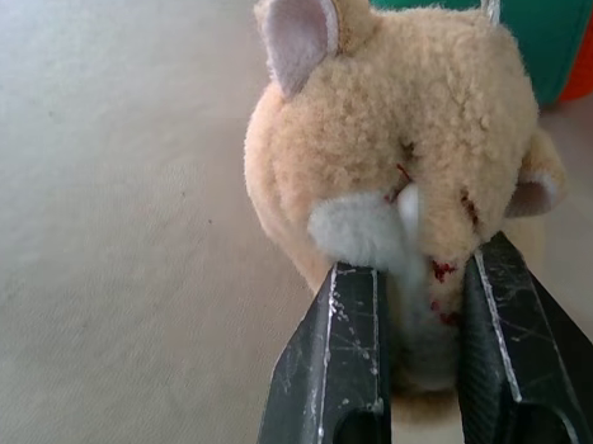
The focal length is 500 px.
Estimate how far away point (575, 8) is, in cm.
11.2
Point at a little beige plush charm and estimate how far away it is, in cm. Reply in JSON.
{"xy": [400, 157], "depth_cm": 7.5}
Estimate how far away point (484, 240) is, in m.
0.077
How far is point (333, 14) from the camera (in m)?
0.073
